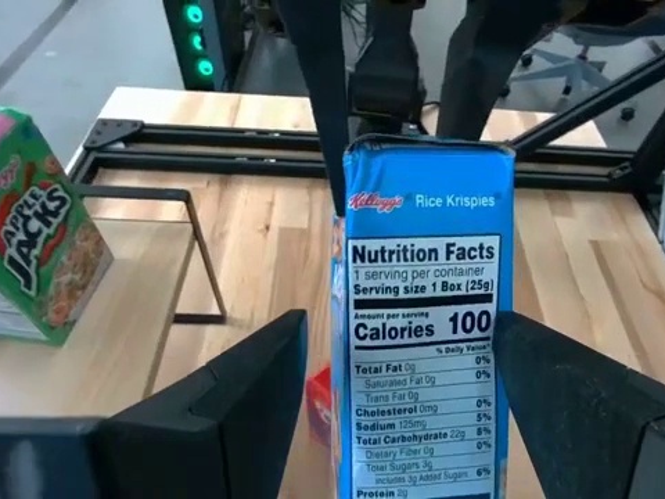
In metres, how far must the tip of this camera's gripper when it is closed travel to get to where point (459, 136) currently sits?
0.070

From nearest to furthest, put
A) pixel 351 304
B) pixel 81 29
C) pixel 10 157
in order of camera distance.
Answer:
pixel 351 304, pixel 10 157, pixel 81 29

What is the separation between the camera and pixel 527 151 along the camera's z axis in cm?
55.5

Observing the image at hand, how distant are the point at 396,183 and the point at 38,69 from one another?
111.40 inches

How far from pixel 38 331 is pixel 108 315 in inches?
1.55

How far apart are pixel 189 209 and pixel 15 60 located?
8.882ft

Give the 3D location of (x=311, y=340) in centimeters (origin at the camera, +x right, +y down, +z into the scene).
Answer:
(-2.1, 9.2, 45.6)

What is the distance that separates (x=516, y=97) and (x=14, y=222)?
93.65 inches

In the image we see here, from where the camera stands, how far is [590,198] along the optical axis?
59.2cm

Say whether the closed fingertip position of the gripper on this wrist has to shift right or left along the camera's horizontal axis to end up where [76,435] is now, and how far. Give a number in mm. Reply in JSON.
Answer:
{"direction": "left", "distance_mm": 39}

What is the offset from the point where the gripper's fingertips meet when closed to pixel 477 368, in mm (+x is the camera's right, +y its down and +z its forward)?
(18, 10, 1)

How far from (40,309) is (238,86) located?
204.1cm

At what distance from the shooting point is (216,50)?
1909 mm

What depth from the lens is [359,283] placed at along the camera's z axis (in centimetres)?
10.5

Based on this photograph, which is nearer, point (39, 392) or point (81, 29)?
point (39, 392)

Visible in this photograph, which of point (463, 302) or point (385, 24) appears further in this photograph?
point (385, 24)

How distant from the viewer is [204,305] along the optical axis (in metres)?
0.479

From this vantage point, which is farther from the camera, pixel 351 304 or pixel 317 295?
pixel 317 295

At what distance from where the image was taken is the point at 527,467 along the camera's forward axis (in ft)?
1.234

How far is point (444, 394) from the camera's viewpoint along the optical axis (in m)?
0.110

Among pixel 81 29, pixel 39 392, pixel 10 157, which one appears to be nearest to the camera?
pixel 10 157

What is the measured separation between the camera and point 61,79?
2.295 m

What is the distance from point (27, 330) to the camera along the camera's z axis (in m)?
0.274

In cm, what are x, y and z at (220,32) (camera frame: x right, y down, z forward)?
(-45.3, -88.9, 187.8)

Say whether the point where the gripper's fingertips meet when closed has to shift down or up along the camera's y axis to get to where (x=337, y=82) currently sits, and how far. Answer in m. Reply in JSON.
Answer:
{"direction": "up", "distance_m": 0.071}

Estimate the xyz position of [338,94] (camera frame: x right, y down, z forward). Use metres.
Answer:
(0.002, -0.048, 0.139)

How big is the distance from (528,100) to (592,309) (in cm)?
203.6
